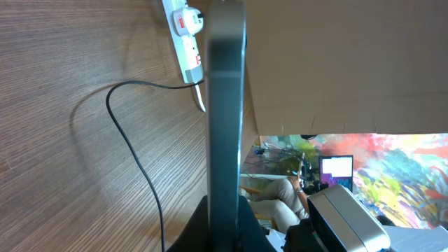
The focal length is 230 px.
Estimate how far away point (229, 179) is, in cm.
6.2
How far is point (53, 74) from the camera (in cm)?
27.0
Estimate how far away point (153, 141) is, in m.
0.42
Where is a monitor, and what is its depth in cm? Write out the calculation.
Pixel: (337, 164)
Edges: (320, 173), (352, 173)
Apparent span = 352 − 320 = 32 px
Actual span ≈ 32.8 cm
Distance = focal length × actual span / apparent span = 230 × 32.8 / 32 = 235.7 cm
